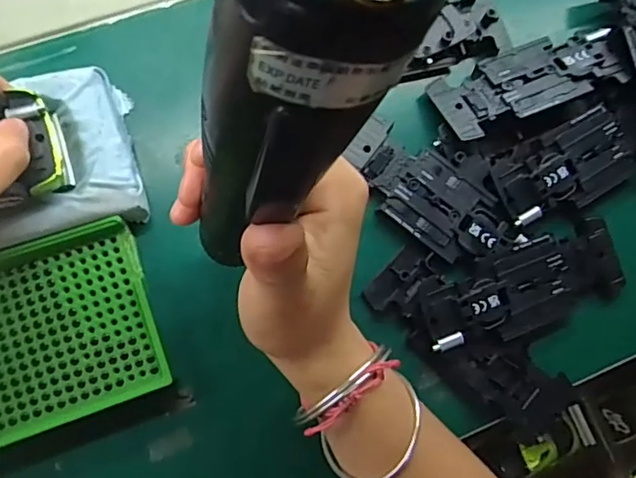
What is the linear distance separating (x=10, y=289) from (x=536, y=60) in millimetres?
330

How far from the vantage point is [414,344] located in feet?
1.042

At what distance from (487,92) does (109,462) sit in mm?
300

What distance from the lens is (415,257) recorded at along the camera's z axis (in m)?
0.325

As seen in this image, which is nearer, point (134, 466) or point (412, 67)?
point (134, 466)

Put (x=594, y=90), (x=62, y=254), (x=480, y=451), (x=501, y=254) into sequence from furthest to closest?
(x=480, y=451), (x=594, y=90), (x=501, y=254), (x=62, y=254)

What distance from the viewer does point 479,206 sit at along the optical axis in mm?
328

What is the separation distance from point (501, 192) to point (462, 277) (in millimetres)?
57

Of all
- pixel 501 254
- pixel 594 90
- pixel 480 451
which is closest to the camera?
pixel 501 254

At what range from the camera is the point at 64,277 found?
0.285 meters

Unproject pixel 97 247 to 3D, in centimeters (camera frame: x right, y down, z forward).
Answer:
(-11.7, 0.5, 29.0)

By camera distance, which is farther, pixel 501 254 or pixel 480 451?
pixel 480 451

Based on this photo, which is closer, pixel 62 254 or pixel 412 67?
pixel 62 254

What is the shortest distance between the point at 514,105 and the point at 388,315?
14.4cm

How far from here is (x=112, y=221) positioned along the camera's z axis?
0.283 meters

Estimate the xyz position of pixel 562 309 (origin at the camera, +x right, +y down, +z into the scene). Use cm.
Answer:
(14.2, 4.1, 32.5)

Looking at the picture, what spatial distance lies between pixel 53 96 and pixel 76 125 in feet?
0.060

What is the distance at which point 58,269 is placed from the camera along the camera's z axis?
28.5 centimetres

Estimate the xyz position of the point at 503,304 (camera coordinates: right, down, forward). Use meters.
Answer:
(0.104, 0.037, 0.314)

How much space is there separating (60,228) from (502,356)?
24.9 centimetres

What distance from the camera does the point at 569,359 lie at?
325 millimetres

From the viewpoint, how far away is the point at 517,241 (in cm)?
32.6

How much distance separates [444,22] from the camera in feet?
1.108
